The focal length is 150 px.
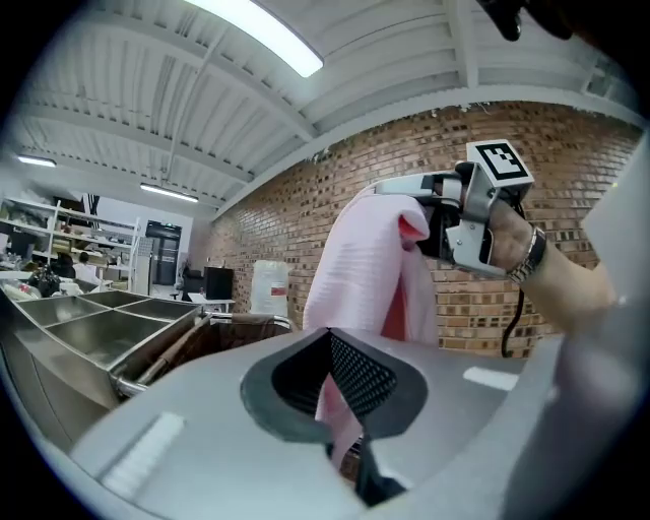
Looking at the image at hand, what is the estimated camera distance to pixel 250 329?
470 millimetres

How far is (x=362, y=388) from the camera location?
6.8 cm

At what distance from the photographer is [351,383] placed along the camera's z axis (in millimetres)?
77

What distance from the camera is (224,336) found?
44.1 cm

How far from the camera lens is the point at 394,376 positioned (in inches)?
2.02
